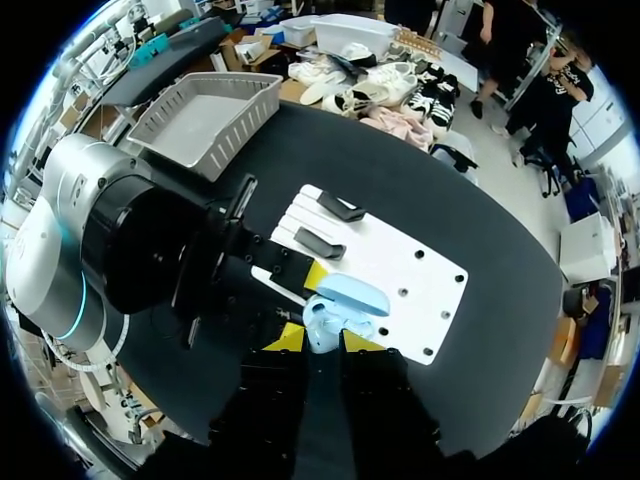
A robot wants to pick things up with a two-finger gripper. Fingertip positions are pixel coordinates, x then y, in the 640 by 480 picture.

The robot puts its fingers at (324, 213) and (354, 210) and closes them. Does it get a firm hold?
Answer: No

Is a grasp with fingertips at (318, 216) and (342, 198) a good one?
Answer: Yes

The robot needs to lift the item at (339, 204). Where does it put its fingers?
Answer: [[332, 224], [346, 199]]

